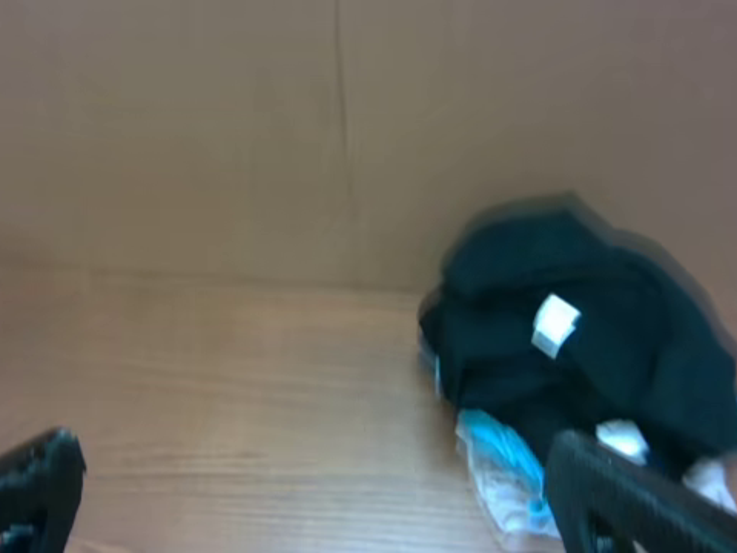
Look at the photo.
**Question:** What is the forward (approach-axis) distance from the jaw tips to the black garment at (641, 369)?
A. 12 cm B. 6 cm C. 26 cm D. 56 cm
**Answer:** C. 26 cm

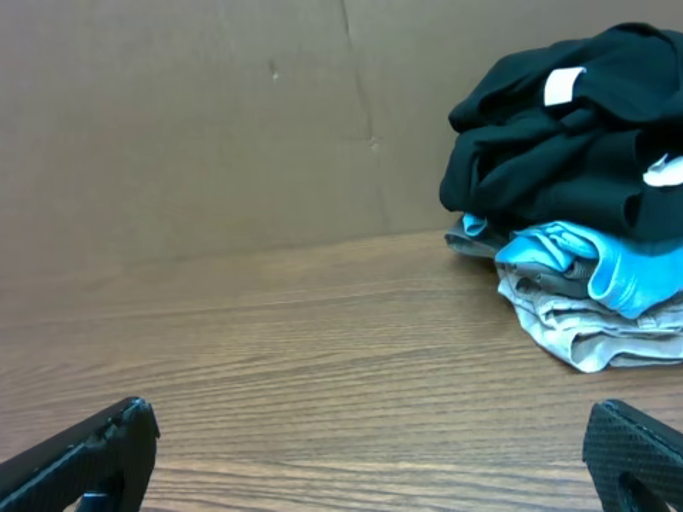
**Question:** What is the forward (approach-axis) distance from the jaw tips to the black garment at (676, 97)?
A. 43 cm B. 72 cm C. 26 cm D. 16 cm
**Answer:** C. 26 cm

